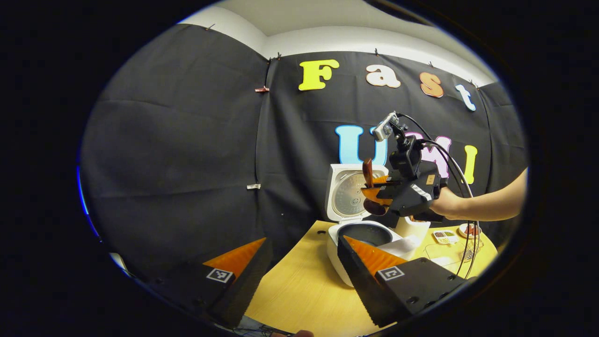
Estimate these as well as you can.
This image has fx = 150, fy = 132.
which nearer the surface at column 351, row 129 vs the chopstick holder at pixel column 412, row 228 = the chopstick holder at pixel column 412, row 228
which nearer the surface at column 258, row 220 vs the surface at column 354, row 172 = the surface at column 354, row 172
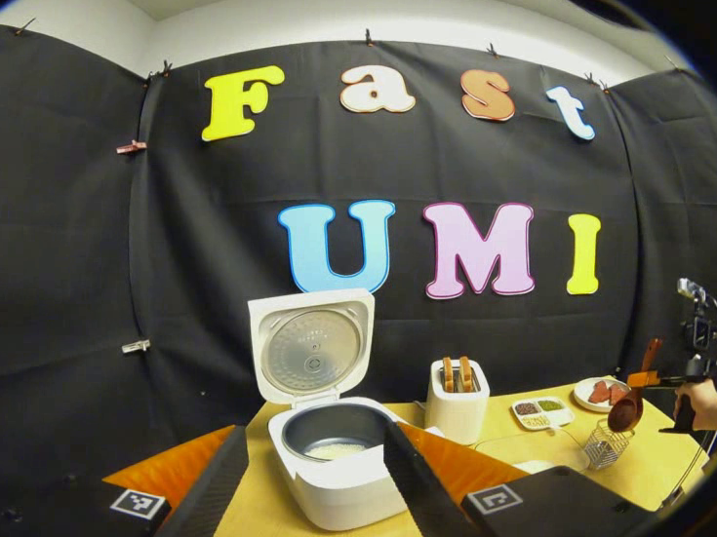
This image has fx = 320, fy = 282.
which nearer the surface at column 334, row 441 vs the surface at column 199, row 206 = the surface at column 334, row 441
which nearer the rice cooker at pixel column 332, row 417 vs the surface at column 514, row 305 = the rice cooker at pixel column 332, row 417
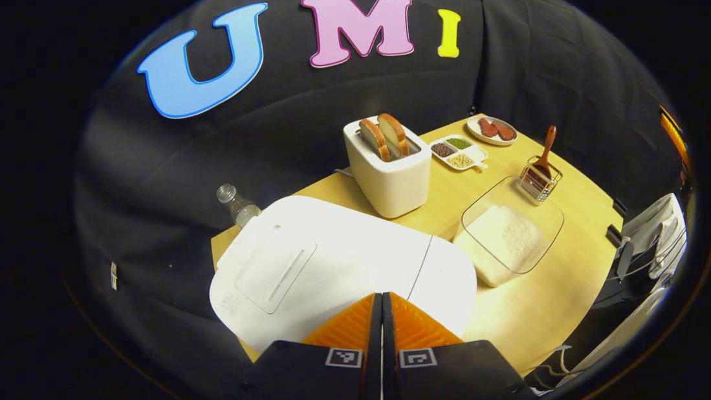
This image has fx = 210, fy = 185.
which nearer the toaster at pixel column 391, row 171 vs the surface at column 339, row 233 = the surface at column 339, row 233
which nearer the wooden spoon at pixel column 548, row 145 vs the closed white rice cooker at pixel column 326, row 268 = the closed white rice cooker
